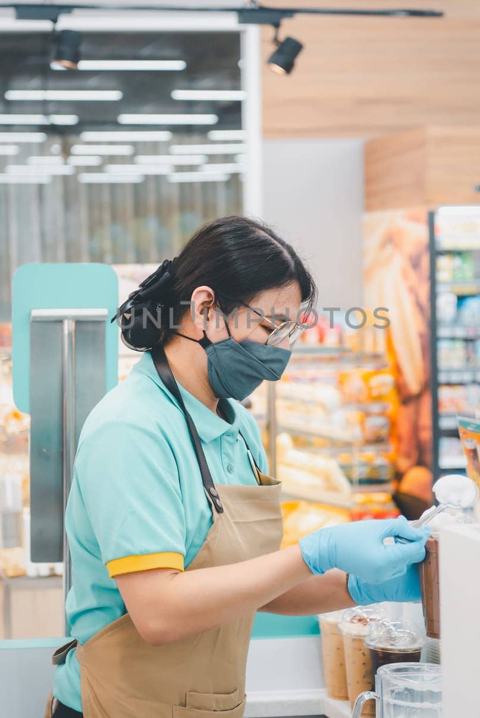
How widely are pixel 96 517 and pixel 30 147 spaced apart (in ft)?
16.3

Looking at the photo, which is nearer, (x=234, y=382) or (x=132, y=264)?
(x=234, y=382)

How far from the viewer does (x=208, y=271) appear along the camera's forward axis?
66.8 inches

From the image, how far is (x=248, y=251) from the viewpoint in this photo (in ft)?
5.50

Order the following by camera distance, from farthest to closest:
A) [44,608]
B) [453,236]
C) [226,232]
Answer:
[453,236] > [44,608] > [226,232]

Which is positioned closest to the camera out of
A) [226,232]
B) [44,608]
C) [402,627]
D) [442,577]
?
[442,577]

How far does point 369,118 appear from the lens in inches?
257

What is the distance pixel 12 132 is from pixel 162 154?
36.5 inches

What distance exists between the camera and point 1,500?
298cm

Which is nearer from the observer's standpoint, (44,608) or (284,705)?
(284,705)

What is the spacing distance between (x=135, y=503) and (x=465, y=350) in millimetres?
4678

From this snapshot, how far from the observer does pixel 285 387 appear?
5768 mm

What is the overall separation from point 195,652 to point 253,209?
4.76 meters

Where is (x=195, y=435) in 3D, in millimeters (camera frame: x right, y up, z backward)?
(-73, -127, -1678)

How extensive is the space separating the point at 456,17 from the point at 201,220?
2.17 m

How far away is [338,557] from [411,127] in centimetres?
544

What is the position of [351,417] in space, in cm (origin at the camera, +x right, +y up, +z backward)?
(64, -34, -578)

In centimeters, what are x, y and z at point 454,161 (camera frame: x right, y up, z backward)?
(122, 112, -567)

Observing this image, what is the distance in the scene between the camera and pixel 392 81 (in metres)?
6.48

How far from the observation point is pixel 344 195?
260 inches

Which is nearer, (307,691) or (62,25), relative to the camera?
(307,691)

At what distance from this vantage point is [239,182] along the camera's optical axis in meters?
6.24

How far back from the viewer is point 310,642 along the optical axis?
8.27 feet
